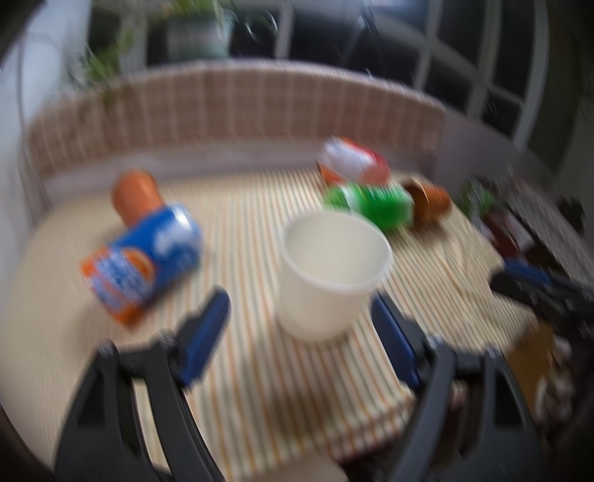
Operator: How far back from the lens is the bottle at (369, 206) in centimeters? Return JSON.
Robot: {"estimate_cm": 25}
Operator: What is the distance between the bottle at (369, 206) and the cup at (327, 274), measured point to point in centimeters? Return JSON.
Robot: {"estimate_cm": 11}
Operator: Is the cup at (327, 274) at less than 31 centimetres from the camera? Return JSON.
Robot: {"estimate": true}
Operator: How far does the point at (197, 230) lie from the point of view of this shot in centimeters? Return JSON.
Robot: {"estimate_cm": 20}
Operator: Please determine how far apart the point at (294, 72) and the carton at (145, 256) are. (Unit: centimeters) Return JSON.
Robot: {"estimate_cm": 33}
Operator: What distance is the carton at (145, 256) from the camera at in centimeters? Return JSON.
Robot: {"estimate_cm": 16}
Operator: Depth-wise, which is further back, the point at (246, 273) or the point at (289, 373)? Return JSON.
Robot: {"estimate": "point at (246, 273)"}
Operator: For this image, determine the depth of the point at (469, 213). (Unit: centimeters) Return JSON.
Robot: {"estimate_cm": 65}
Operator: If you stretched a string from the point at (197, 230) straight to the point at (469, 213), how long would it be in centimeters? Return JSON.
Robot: {"estimate_cm": 84}
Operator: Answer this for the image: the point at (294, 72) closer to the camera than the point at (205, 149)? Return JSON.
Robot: {"estimate": true}
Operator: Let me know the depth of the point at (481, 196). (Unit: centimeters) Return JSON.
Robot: {"estimate_cm": 59}
